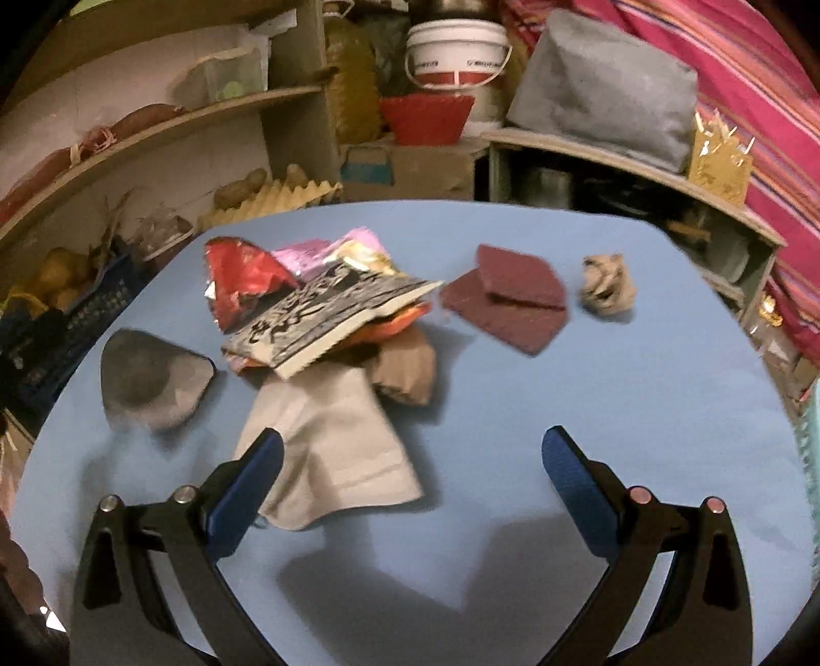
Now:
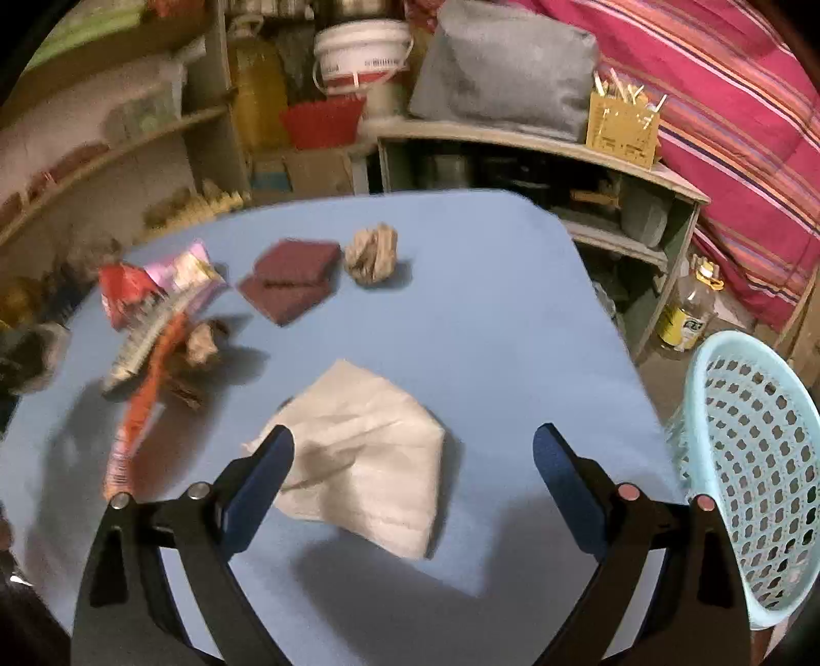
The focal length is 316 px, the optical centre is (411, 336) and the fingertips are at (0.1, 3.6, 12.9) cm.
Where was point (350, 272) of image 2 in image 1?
[582, 299]
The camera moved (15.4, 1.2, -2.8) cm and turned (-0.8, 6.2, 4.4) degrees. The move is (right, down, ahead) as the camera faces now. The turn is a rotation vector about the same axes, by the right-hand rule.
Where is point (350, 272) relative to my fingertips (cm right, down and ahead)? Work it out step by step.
Same point in image 1: (582, 299)
Lens distortion: too large to triangulate
Depth by eye ≈ 24.2 cm
Right of the camera ≈ -4.8 cm
Down from the camera ≈ -5.1 cm
Offset = (right, down, depth) - fingertips = (-4.8, -5.1, 24.2) - (0.1, 3.6, 12.9) = (-4.9, -8.7, 11.3) cm
Would the fingertips close on that exact spot? no
